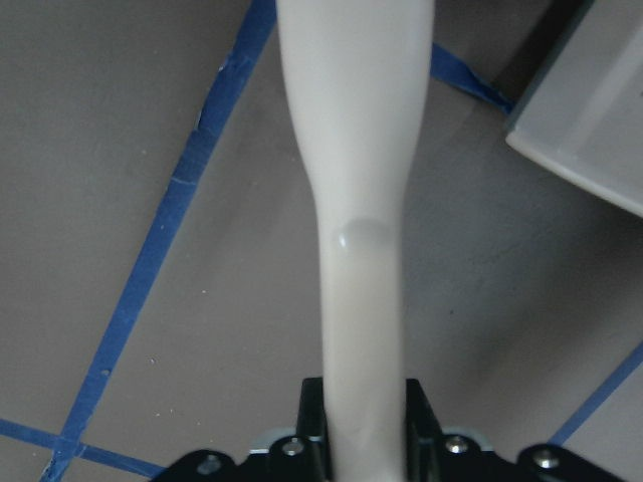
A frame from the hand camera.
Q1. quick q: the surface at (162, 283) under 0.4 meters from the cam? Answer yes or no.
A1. Yes.

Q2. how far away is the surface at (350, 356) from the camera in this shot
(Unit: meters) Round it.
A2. 0.12 meters.

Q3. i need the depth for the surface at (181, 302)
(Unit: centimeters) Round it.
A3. 20 centimeters.

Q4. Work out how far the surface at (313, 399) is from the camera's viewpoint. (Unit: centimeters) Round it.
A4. 14 centimeters.

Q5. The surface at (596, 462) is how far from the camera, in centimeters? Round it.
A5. 27 centimeters.

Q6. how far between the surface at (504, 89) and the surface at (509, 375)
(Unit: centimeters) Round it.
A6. 14 centimeters.

